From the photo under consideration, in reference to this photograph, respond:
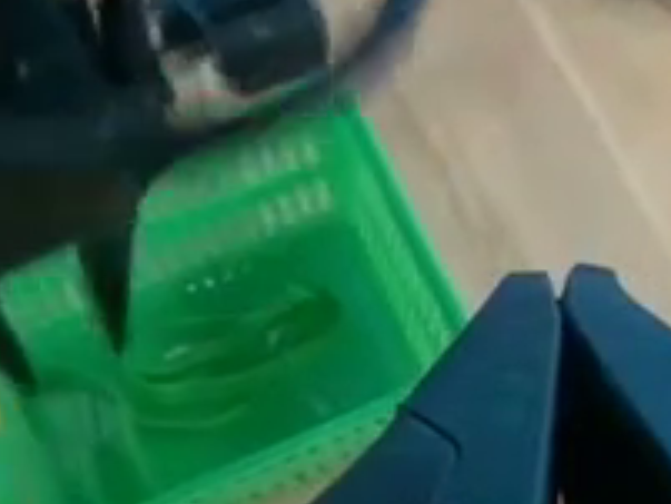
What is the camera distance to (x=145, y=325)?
0.39 metres

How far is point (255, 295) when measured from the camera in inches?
15.31

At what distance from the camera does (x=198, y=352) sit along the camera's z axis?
0.38 metres

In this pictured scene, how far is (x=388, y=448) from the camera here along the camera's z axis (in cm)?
6.9

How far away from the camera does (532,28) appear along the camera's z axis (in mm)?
435

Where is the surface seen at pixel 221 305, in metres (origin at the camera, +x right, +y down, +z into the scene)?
(-0.038, 0.017, 0.388)

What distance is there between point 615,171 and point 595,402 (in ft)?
1.07

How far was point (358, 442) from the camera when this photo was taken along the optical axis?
325 millimetres

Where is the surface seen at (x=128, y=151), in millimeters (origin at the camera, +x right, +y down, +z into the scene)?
(-40, -20, 218)

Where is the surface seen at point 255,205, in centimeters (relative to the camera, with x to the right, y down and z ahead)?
(-2.7, -1.7, 38.5)

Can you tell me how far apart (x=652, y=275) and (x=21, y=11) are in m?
0.24

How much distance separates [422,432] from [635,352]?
21 mm

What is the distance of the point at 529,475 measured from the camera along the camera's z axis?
0.07m

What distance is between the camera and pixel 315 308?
379 millimetres

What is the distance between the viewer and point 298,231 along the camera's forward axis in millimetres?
397
